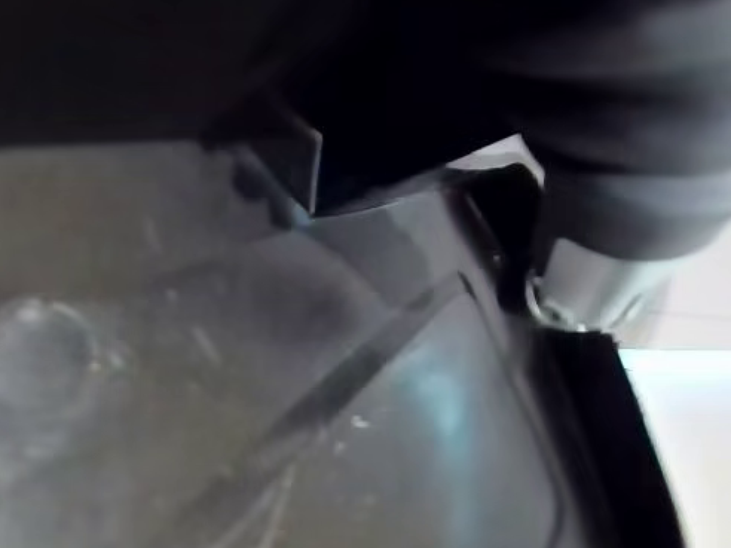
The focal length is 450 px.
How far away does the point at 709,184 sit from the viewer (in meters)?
0.06

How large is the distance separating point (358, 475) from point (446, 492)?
32 mm

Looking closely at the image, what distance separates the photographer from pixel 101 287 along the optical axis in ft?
0.23

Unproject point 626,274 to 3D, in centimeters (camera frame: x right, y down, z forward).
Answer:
(4.5, 0.0, 7.9)

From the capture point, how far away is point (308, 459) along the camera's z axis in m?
0.09

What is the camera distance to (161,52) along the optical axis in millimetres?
61

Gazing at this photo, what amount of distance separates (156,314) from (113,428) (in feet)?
0.06

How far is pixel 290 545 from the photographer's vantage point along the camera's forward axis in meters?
0.08

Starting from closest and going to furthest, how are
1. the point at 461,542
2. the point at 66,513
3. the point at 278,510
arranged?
the point at 66,513 < the point at 278,510 < the point at 461,542

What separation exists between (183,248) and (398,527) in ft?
0.24

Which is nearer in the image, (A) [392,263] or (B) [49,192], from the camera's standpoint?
(B) [49,192]

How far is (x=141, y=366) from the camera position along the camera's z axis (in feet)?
0.23

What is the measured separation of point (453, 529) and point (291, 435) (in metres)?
0.05

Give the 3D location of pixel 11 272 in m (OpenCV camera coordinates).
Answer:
(-0.049, 0.000, 0.061)

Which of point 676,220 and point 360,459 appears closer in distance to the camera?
point 676,220

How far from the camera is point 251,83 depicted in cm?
7.4

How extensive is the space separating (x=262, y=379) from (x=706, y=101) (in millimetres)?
79

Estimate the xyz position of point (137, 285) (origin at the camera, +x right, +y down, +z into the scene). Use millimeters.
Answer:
(-38, 2, 73)

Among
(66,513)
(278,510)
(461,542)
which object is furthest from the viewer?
(461,542)

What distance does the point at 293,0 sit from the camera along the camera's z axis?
0.06 metres

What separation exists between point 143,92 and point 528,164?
89 millimetres

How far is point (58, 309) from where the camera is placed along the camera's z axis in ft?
0.21
